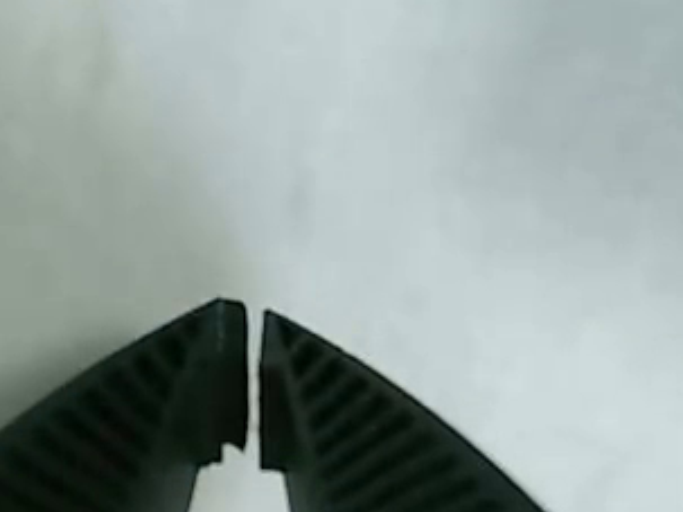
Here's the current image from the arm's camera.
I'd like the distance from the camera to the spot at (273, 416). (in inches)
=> 4.6
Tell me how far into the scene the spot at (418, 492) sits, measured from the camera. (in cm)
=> 9.8
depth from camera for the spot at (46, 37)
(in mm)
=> 133
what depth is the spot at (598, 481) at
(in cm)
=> 14.3
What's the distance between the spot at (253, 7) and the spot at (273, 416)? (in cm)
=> 5.6
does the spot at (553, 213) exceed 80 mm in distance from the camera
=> yes
